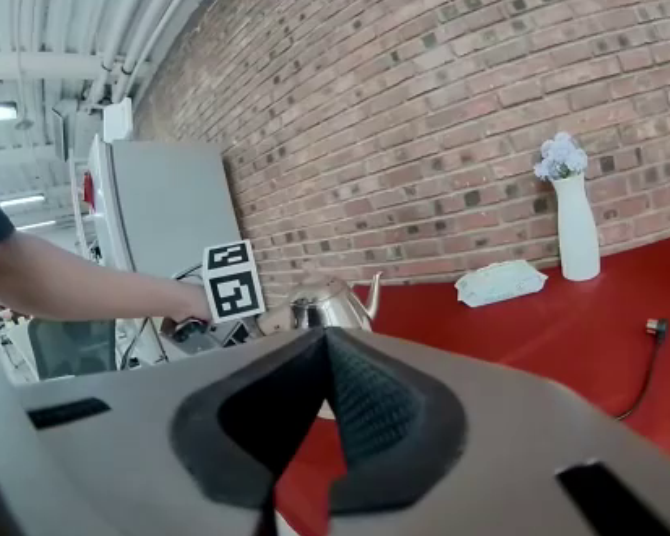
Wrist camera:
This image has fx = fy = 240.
Input: Estimate how far from the lens the surface at (150, 17) is.
Options: 1259 millimeters | 731 millimeters
Output: 731 millimeters
Input: Estimate the camera's range to the surface at (523, 171).
Options: 509 millimeters | 233 millimeters
Output: 509 millimeters
Input: distance from the surface at (292, 114) to the surface at (333, 182)?
Options: 218 millimeters | 321 millimeters
Output: 321 millimeters
Input: If you measured straight from the surface at (390, 220) to the surface at (130, 33) with a ruler, what would you get?
Options: 2084 millimeters | 4552 millimeters
Output: 2084 millimeters
Input: Along the viewing direction, how far away is the surface at (279, 67)?
Options: 358 millimeters | 742 millimeters
Output: 742 millimeters
